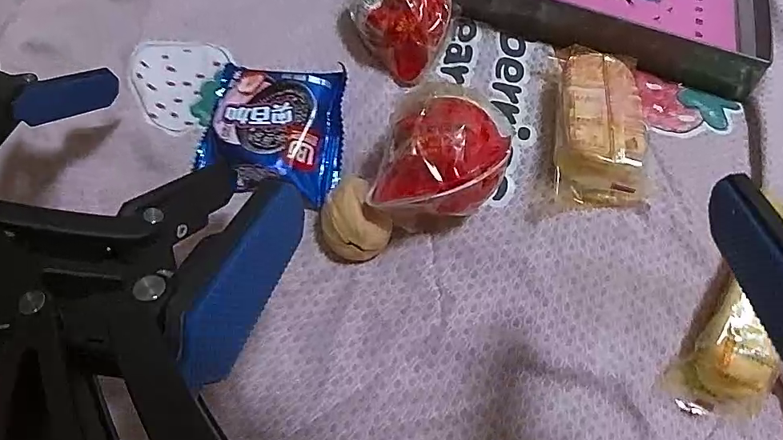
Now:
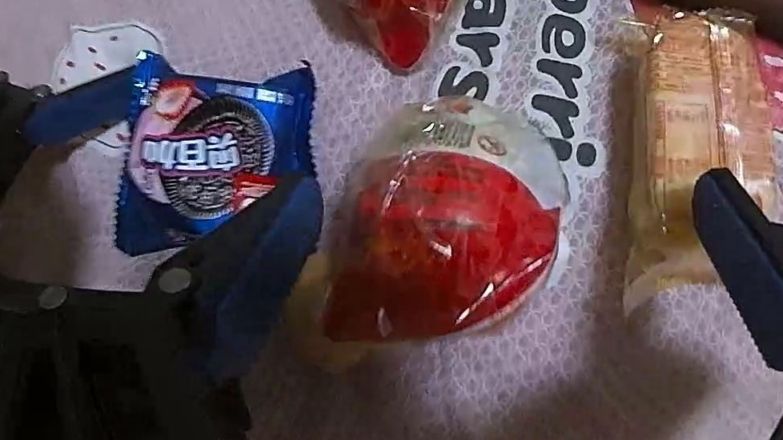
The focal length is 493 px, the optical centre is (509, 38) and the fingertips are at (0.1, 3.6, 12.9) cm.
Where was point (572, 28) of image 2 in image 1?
[515, 65]
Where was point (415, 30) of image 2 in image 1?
[419, 57]
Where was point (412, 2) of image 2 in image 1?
[418, 38]
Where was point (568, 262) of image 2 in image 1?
[514, 192]
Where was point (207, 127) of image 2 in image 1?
[273, 99]
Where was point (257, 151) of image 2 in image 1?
[305, 113]
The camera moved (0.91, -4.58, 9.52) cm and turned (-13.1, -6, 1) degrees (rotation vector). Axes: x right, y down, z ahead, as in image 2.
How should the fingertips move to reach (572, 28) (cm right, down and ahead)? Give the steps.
Match in image 1: (515, 65)
Lens distortion: small
Corrected for the turn = (515, 65) rotated by (13.1, 6, -1) degrees = (567, -49)
Disparity in y = -49 − 28 = -77 px
Pixels from centre = -49 − 38 = -87 px
Depth = (focal length × move down − pixels from centre × move ahead) / disparity = (493 × (-4.58) − (-87) × 9.52) / (-77) = (-2257.94 − (-828.24)) / (-77) = -1429.7 / (-77) = 18.6 cm
Right of the camera = (x − centre x) × depth / focal length = (572 − 509) × 18.6 / 493 = 2.4 cm
Down from the camera = (y − centre y) × depth / focal length = (28 − 38) × 18.6 / 493 = -0.4 cm
From the fingertips = (right, down, depth) − fingertips = (2.4, -0.4, 18.6) − (0.1, 3.6, 12.9) = (2.3, -4.0, 5.7) cm
Would closing now pinch that exact spot? no
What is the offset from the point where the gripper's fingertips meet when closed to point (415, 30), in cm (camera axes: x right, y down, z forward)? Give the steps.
Match in image 1: (419, 57)
Lens distortion: small
Corrected for the turn = (419, 57) rotated by (13.1, 6, -1) degrees = (470, -55)
Disparity in y = -55 − 30 = -85 px
Pixels from centre = -55 − 38 = -93 px
Depth = (focal length × move down − pixels from centre × move ahead) / disparity = (493 × (-4.58) − (-93) × 9.52) / (-85) = (-2257.94 − (-885.36)) / (-85) = -1372.58 / (-85) = 16.1 cm
Right of the camera = (x − centre x) × depth / focal length = (415 − 509) × 16.1 / 493 = -3.1 cm
Down from the camera = (y − centre y) × depth / focal length = (30 − 38) × 16.1 / 493 = -0.3 cm
From the fingertips = (right, down, depth) − fingertips = (-3.1, -0.3, 16.1) − (0.1, 3.6, 12.9) = (-3.2, -3.9, 3.2) cm
Would closing now pinch that exact spot? no
